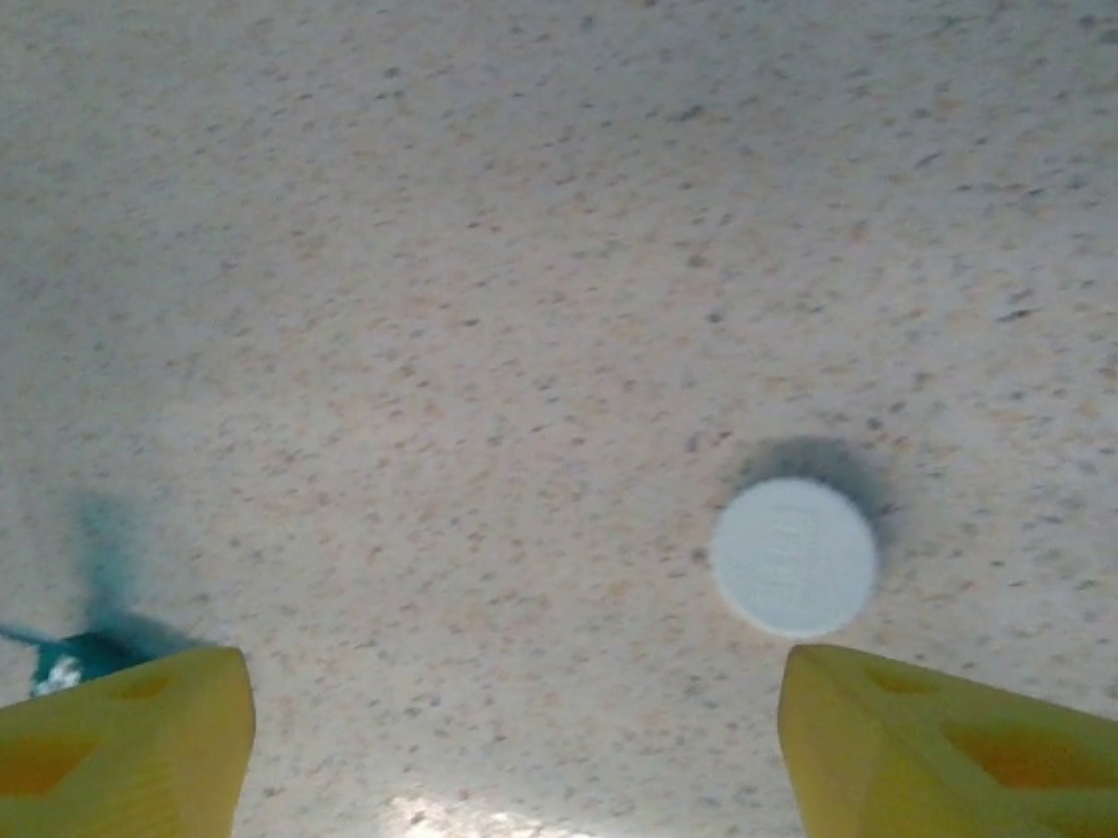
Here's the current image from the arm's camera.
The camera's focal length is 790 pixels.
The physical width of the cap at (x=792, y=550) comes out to 0.04 metres.
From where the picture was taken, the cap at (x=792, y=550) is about 0.20 metres away.
